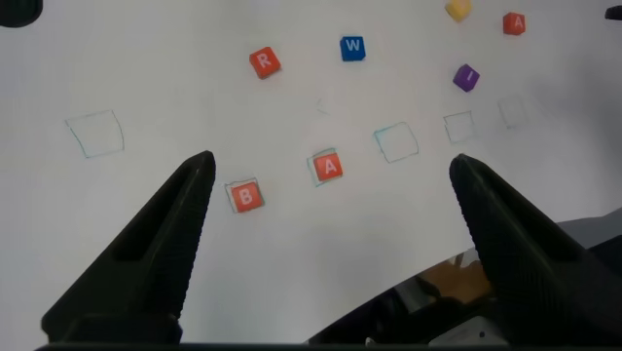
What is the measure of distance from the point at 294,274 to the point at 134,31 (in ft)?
1.176

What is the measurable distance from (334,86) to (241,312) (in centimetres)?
31.8

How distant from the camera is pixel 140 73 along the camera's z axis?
1.226ft

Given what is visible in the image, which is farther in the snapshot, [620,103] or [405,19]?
[620,103]

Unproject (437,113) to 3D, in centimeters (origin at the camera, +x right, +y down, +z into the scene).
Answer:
(19.3, -9.4, 48.1)

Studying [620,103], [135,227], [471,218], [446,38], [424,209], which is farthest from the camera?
[620,103]

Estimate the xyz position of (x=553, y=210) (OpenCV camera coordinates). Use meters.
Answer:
(0.403, 0.057, 0.525)

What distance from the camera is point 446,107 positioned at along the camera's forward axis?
0.487 meters

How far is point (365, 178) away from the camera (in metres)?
0.438

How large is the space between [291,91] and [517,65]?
40.2 centimetres

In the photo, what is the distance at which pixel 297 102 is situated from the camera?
1.386 feet

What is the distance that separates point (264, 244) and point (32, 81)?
1.055ft

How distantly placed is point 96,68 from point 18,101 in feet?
0.284

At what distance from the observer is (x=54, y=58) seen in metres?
0.351

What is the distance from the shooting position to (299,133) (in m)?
0.419

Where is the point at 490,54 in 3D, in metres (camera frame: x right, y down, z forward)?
(0.298, -0.201, 0.522)

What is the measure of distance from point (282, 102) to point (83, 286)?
36.9 cm

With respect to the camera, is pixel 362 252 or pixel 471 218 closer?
pixel 471 218

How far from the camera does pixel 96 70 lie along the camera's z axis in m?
0.361

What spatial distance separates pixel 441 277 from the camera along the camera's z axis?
49.2 centimetres

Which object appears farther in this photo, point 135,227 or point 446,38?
point 446,38

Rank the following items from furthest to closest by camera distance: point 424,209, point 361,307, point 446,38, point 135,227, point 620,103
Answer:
1. point 620,103
2. point 446,38
3. point 424,209
4. point 361,307
5. point 135,227

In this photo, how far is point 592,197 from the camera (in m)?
0.551
